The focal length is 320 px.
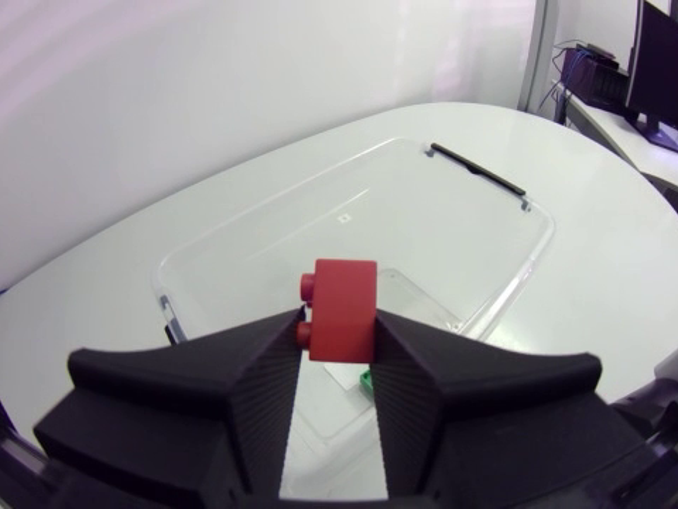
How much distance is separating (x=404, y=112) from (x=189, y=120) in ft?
1.732

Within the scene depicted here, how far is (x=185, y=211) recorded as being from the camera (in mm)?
522

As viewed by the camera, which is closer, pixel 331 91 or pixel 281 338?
pixel 281 338

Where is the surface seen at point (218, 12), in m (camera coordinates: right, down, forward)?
(-0.207, -0.409, 0.402)

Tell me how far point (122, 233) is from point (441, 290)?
543mm

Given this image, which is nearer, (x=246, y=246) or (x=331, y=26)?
(x=246, y=246)

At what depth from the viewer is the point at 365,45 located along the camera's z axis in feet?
2.035

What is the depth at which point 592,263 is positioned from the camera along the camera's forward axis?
1.334 ft

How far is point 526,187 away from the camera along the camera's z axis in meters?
0.540

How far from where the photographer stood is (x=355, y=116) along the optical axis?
743mm

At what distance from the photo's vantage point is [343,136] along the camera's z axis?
0.674 metres

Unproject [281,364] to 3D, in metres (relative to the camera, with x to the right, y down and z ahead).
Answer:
(-0.014, 0.028, 0.077)

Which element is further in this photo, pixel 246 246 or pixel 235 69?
pixel 235 69

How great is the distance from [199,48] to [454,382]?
59.3cm

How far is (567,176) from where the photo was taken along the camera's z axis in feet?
1.872

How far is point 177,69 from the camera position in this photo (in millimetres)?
431

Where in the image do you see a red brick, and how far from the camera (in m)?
(345,303), 0.102 m

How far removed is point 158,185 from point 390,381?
2.031ft
